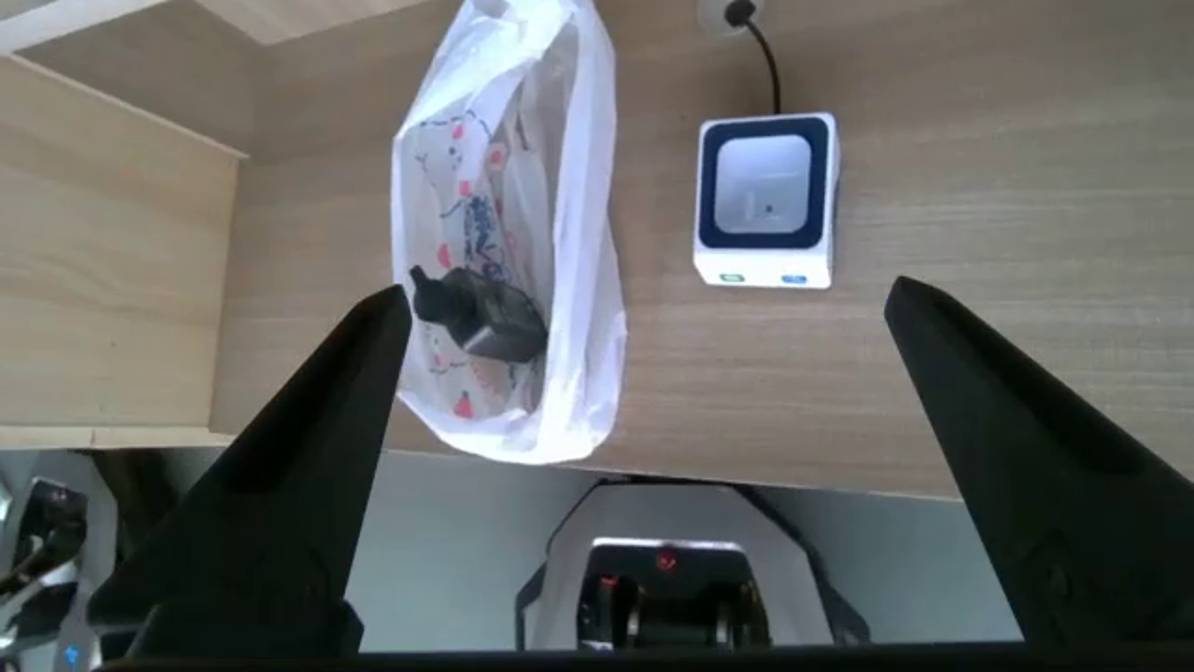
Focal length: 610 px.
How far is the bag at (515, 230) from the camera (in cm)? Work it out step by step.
Physical span ~ 17.4 cm
Edge pixels: (391, 236), (609, 227)
Span in pixels = sqrt((609 - 391)**2 + (236 - 227)**2) = 218 px
Distance = focal length * physical span / span in pixels = 610 * 17.4 / 218 = 48.7 cm
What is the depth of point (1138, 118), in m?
0.394
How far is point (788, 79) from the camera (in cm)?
48.8
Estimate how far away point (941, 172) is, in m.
0.435
